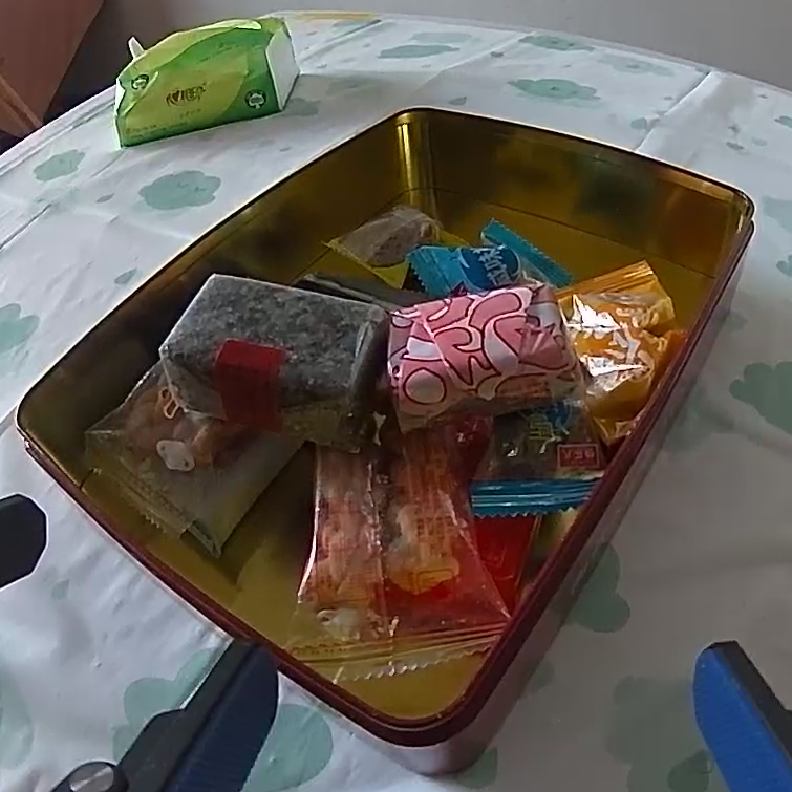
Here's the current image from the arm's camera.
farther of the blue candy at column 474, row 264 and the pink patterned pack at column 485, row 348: blue candy
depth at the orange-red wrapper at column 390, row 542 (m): 0.161
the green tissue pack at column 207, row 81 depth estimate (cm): 37.0
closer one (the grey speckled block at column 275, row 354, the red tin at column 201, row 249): grey speckled block
